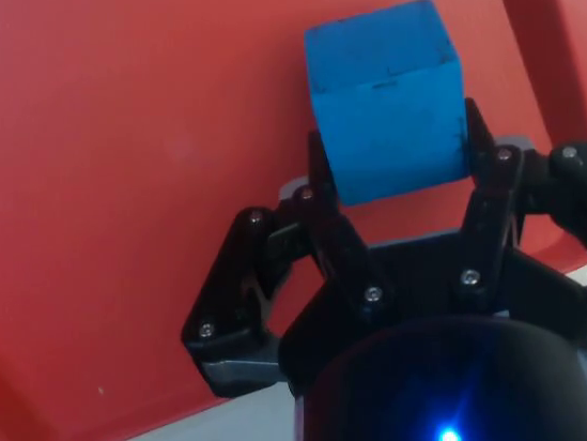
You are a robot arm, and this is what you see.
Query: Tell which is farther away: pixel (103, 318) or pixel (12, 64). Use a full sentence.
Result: Of pixel (103, 318) and pixel (12, 64), the more remote from the camera is pixel (103, 318).
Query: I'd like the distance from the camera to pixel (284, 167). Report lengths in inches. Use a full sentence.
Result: Measured from the camera, pixel (284, 167) is 12.7 inches away.
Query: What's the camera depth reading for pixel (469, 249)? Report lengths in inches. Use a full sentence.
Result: The range from the camera to pixel (469, 249) is 5.7 inches.
